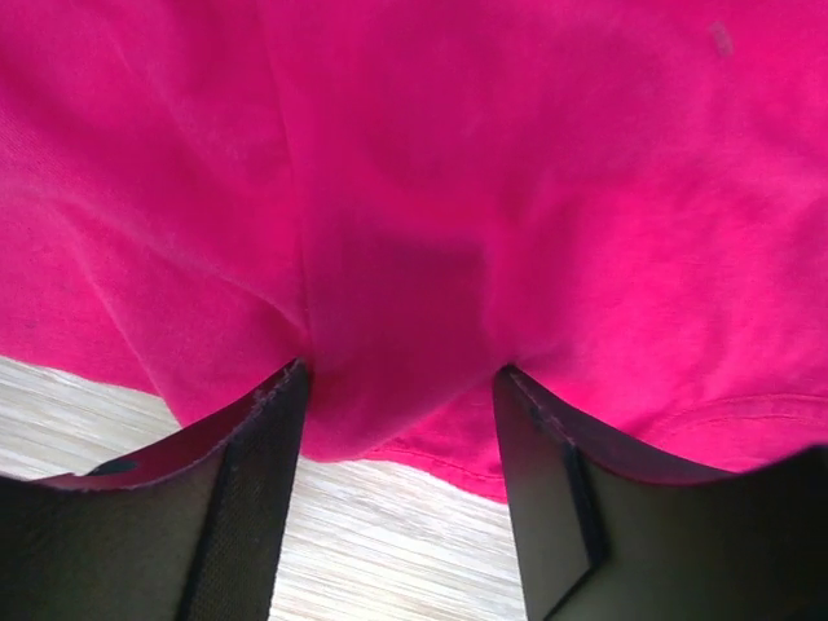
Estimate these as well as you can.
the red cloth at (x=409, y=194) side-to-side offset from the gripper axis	right: 0.2 centimetres
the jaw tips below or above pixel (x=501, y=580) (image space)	above
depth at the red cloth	13.5 centimetres
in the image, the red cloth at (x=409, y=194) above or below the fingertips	above
